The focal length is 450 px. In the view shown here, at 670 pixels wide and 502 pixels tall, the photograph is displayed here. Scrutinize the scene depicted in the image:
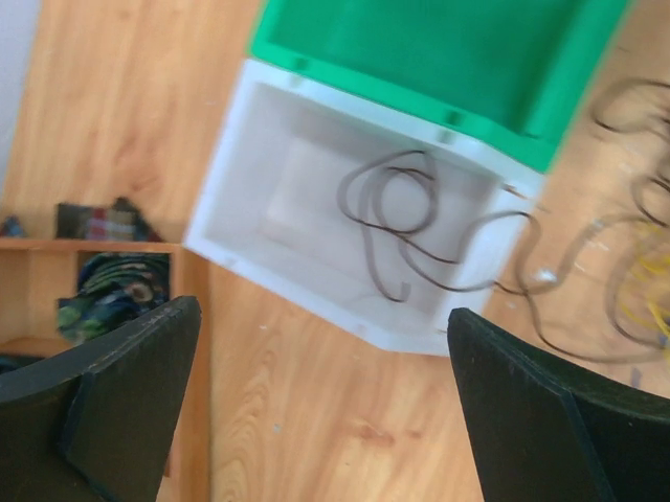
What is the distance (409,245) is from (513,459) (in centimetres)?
22.3

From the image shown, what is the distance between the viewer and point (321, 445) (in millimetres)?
351

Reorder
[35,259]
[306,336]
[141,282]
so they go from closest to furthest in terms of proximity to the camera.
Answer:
[141,282] → [306,336] → [35,259]

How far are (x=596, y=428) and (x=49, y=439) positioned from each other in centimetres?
8.4

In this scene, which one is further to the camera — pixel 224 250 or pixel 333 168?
pixel 333 168

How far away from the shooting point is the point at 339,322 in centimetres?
25.8

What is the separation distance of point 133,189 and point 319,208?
0.173 metres

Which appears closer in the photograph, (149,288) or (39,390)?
(39,390)

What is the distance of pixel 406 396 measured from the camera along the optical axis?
32.7cm

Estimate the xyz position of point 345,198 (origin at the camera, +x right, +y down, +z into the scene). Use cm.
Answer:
(0.8, -3.8, 32.4)

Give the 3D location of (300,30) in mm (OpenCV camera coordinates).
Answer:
(-21, -137, 280)

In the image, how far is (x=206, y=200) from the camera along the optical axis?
0.281 metres

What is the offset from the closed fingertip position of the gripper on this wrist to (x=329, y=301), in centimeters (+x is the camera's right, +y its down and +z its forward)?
(0.1, 0.9, 11.1)

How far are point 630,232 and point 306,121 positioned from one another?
0.224 meters

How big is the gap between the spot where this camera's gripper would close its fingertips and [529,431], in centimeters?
7.5

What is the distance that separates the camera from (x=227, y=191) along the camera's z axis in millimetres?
289

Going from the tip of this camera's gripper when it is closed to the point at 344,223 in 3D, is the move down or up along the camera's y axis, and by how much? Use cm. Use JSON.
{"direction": "up", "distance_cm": 4.0}

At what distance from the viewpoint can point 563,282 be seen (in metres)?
0.290

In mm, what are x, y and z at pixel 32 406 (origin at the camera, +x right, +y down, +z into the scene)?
(-45, 23, 65)

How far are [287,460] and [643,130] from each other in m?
0.339

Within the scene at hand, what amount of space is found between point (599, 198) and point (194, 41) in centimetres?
31.4

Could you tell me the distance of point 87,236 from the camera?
1.270 ft

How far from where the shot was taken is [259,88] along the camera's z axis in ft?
0.886

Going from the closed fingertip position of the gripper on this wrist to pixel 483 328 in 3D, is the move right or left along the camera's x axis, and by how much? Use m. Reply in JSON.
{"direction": "right", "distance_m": 0.043}

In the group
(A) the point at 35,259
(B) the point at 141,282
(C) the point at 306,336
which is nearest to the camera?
(B) the point at 141,282

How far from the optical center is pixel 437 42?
0.979ft
